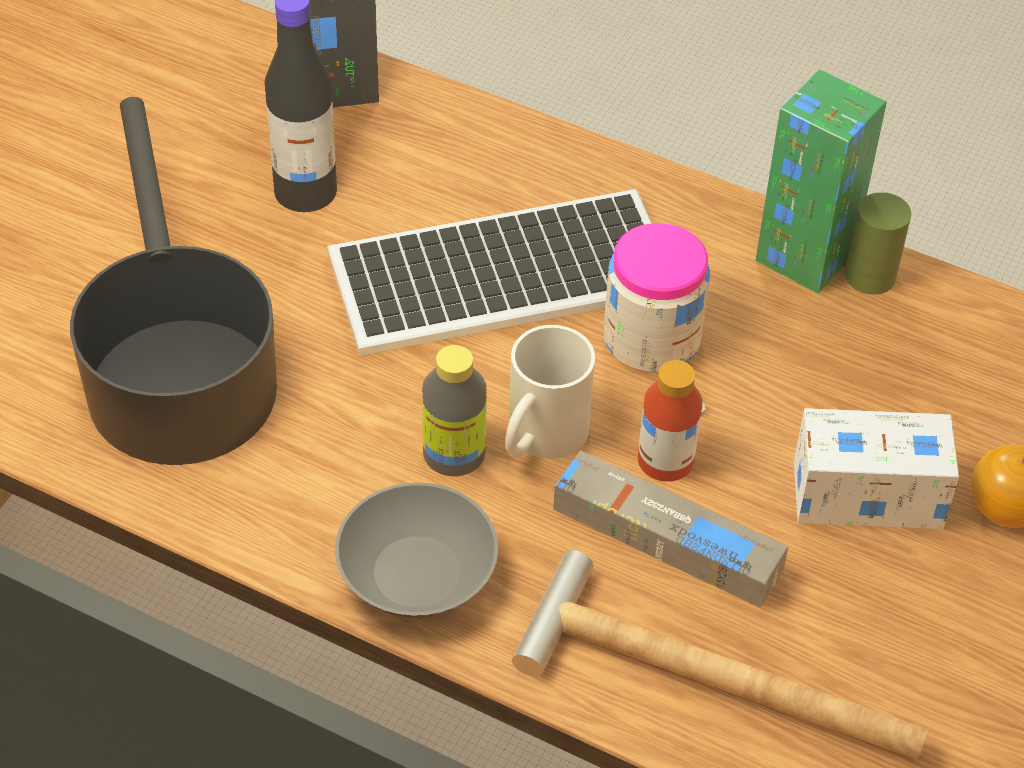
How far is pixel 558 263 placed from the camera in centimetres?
192.9

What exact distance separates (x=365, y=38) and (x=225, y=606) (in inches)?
34.26

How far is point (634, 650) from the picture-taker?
1658 millimetres

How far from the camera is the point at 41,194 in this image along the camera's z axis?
1.995m

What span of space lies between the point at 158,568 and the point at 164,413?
0.943 m

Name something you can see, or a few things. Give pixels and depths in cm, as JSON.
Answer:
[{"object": "cylinder", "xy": [877, 243], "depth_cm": 188.6}, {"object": "keyboard", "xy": [482, 271], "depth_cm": 192.1}]

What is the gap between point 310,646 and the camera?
257.1 cm

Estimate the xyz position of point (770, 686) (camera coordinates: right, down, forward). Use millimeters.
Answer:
(201, 235, 1632)

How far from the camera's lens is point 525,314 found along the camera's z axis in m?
1.893

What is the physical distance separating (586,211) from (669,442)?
31.3cm

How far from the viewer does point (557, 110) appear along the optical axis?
320.4cm

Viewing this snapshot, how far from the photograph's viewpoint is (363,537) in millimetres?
1724

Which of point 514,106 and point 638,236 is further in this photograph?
point 514,106

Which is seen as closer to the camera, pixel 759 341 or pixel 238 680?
pixel 238 680

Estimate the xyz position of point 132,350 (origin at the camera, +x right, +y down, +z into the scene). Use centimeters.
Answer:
(-33.7, -3.0, 186.6)

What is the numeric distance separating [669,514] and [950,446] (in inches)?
9.38

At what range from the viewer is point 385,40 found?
10.822ft

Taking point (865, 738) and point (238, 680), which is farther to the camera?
point (865, 738)
